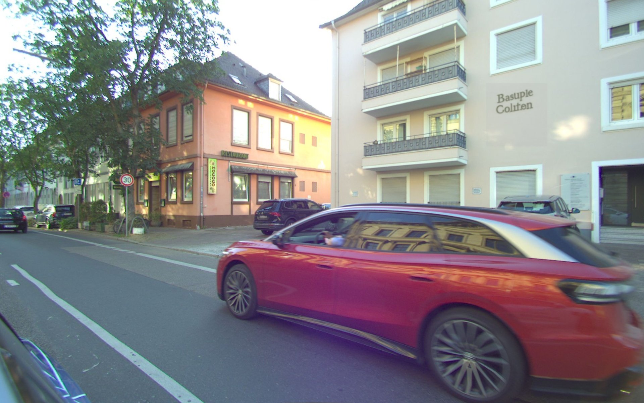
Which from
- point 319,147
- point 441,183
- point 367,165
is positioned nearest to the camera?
point 441,183

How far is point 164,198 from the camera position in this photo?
21825 mm

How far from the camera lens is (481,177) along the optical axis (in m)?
13.6

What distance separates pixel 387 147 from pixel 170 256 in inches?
390

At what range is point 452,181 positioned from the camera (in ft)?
47.3

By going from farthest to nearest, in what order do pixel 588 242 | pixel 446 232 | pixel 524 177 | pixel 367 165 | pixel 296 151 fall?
pixel 296 151 > pixel 367 165 > pixel 524 177 > pixel 446 232 > pixel 588 242

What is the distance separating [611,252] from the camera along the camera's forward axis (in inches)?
85.9

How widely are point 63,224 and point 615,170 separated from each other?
29.9 metres

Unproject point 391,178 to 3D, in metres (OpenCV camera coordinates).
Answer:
(3.62, -1.03, 16.32)

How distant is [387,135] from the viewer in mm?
16846

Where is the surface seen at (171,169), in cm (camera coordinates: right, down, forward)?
(-898, -182, 2060)

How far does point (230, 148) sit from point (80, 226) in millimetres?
10884

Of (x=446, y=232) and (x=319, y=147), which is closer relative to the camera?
(x=446, y=232)

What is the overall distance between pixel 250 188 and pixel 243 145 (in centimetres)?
273

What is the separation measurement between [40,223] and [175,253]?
2157 cm

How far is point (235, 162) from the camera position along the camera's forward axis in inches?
826

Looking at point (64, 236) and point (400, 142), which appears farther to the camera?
point (64, 236)

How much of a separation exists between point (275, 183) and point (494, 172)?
14320mm

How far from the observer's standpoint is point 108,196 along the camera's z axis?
29725mm

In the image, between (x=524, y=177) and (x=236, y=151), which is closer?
(x=524, y=177)

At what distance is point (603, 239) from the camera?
2.27 meters

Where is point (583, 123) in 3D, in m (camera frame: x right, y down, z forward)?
(9.10, -2.55, 11.44)

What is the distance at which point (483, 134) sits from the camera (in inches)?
532
